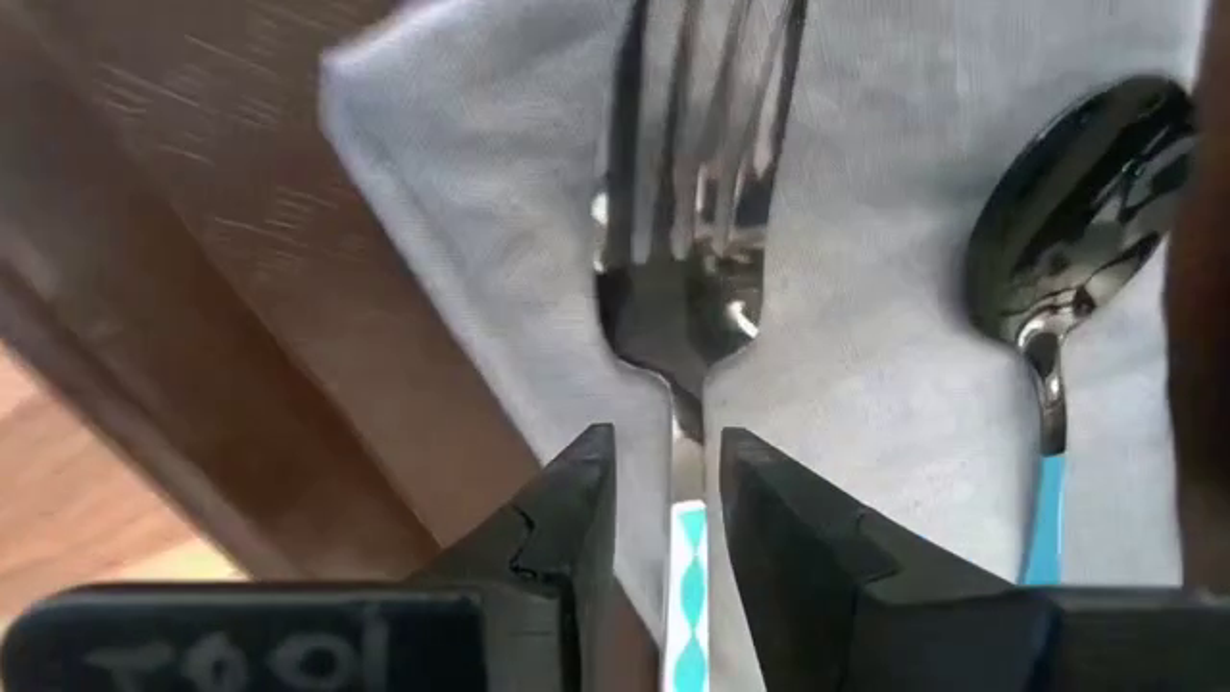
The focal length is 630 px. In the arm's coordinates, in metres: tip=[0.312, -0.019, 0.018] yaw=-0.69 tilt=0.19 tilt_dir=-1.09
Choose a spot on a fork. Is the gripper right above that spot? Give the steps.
Fork: pixel (685, 289)
Where the gripper would land: (665, 433)
Error right in the image ≈ 0.002 m
Error up in the image ≈ 0.029 m
Image right, in the arm's axes = (cos(yaw), sin(yaw)) = (cos(-0.69), sin(-0.69)) = (0.771, -0.637)
Image up, in the arm's axes = (-sin(yaw), cos(yaw)) = (0.637, 0.771)
Move = error right × image right + error up × image up = 0.002 × (0.771, -0.637) + 0.029 × (0.637, 0.771) = (0.020, 0.021) m
Target = tip + move = (0.312, -0.019) + (0.020, 0.021) = (0.332, 0.002) m
Distance to move = √(0.020² + 0.021²) = 0.029 m
Lined up (within 0.02 m)? 0.029 ≥ 0.02, so no
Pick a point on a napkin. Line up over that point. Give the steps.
Napkin: pixel (867, 385)
Where the gripper would land: (665, 433)
Error right in the image ≈ 0.039 m
Error up in the image ≈ 0.008 m
Image right, in the arm's axes = (cos(yaw), sin(yaw)) = (cos(-0.69), sin(-0.69)) = (0.771, -0.637)
Image up, in the arm's axes = (-sin(yaw), cos(yaw)) = (0.637, 0.771)
Move = error right × image right + error up × image up = 0.039 × (0.771, -0.637) + 0.008 × (0.637, 0.771) = (0.035, -0.019) m
Target = tip + move = (0.312, -0.019) + (0.035, -0.019) = (0.347, -0.038) m
Distance to move = √(0.035² + (-0.019)²) = 0.040 m
Lined up before the move (within 0.02 m)? 0.040 ≥ 0.02, so no
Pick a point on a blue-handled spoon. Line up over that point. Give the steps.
Blue-handled spoon: pixel (1067, 212)
Where the gripper would land: (665, 433)
Error right in the image ≈ 0.062 m
Error up in the image ≈ 0.042 m
Image right, in the arm's axes = (cos(yaw), sin(yaw)) = (cos(-0.69), sin(-0.69)) = (0.771, -0.637)
Image up, in the arm's axes = (-sin(yaw), cos(yaw)) = (0.637, 0.771)
Move = error right × image right + error up × image up = 0.062 × (0.771, -0.637) + 0.042 × (0.637, 0.771) = (0.075, -0.007) m
Target = tip + move = (0.312, -0.019) + (0.075, -0.007) = (0.387, -0.026) m
Distance to move = √(0.075² + (-0.007)²) = 0.075 m
Lined up before the move (within 0.02 m)? 0.075 ≥ 0.02, so no
